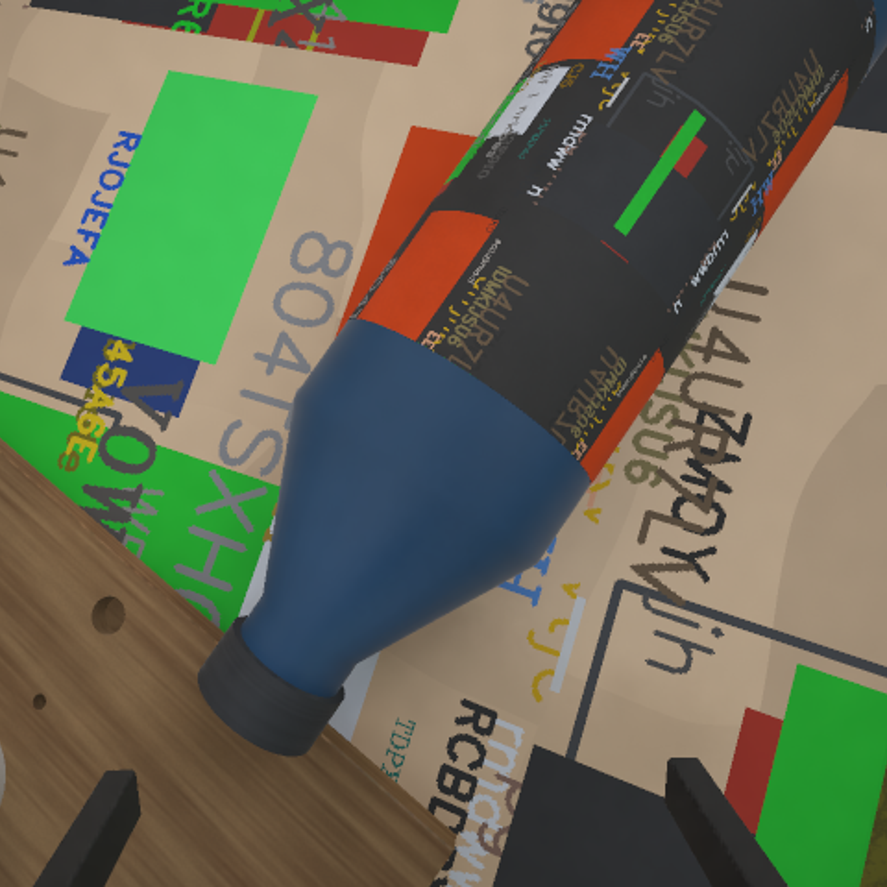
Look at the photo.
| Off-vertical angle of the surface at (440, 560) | 44° |
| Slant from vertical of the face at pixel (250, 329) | 90° |
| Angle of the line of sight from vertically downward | 12° |
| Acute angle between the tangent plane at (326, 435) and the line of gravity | 54° |
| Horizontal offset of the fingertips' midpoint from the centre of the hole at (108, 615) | 4 in |
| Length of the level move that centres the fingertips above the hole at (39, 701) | 4 in |
